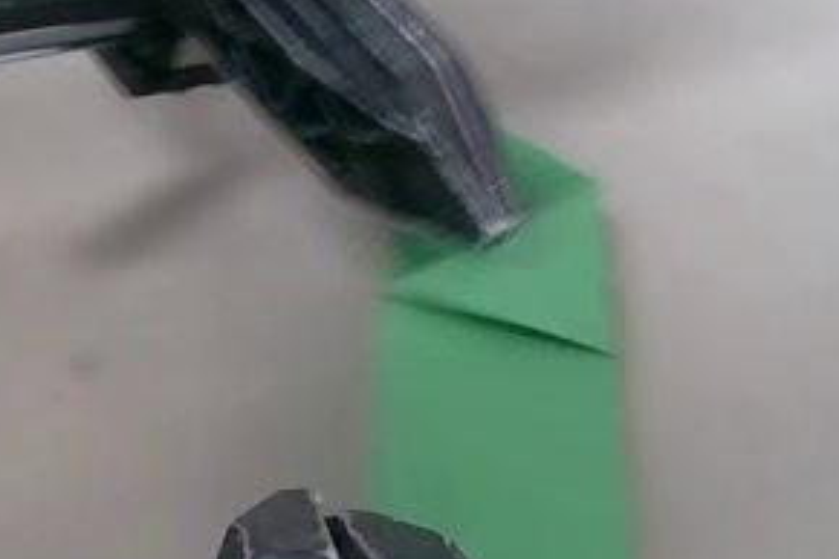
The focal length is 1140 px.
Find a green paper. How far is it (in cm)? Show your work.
Pixel: (496, 438)
Opposite edges: (375, 466), (623, 446)
Span in the image = √((623 − 375)² + (466 − 446)²) = 249 px
Real span ≈ 3.7 cm
Depth = focal length × real span ÷ span in the image = 1140 × 3.7 ÷ 249 = 16.9 cm
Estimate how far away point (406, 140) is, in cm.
17.9
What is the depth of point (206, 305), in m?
0.200
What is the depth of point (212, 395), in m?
0.187
